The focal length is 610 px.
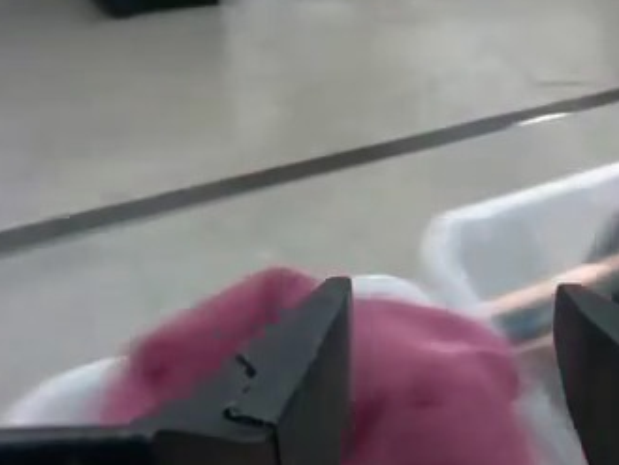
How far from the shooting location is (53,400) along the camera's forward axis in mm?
271

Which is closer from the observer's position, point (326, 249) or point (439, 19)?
point (326, 249)

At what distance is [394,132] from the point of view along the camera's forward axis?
199.5cm

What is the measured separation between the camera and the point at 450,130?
2.01 m

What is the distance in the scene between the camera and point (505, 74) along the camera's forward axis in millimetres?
2261

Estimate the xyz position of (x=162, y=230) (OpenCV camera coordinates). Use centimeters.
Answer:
(-37.5, -0.7, 167.8)

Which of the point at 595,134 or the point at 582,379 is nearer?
the point at 582,379

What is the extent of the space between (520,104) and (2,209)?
1664 millimetres

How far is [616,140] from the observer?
2.00 m

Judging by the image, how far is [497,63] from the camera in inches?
91.45

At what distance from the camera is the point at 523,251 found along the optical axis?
359mm

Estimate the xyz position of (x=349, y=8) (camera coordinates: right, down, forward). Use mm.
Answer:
(172, -958, 2567)

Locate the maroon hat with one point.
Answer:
[439, 403]

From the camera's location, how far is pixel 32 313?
1.50 meters

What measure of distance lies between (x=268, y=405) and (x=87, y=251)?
1.65 meters

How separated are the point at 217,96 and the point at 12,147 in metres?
0.62

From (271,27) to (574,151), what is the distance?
1.27 m

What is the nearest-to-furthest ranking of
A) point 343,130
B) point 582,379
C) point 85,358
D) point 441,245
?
point 582,379
point 441,245
point 85,358
point 343,130
